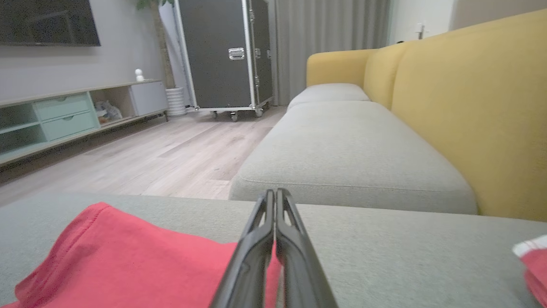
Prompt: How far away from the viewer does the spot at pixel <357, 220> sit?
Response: Roughly 32.8 cm.

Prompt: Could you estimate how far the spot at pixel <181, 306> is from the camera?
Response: Roughly 16.2 cm.

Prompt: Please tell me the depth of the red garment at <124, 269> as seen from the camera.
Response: Roughly 18.8 cm.

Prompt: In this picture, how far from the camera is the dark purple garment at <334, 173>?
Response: The camera can't see the dark purple garment from here.

